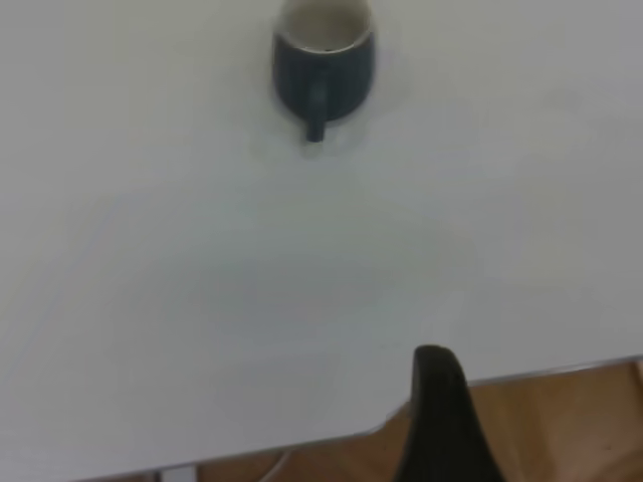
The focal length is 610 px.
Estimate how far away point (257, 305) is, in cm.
49.4
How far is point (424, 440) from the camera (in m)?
0.09
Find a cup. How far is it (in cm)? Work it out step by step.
Position in the image: (324, 60)
Opposite edges: (272, 71), (374, 71)
Apparent size = 374 - 272 = 102 px
Physical size ~ 8.9 cm
Distance from the camera = focal length * physical size / apparent size = 610 * 8.9 / 102 = 53.2 cm
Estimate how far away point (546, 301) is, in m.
0.50
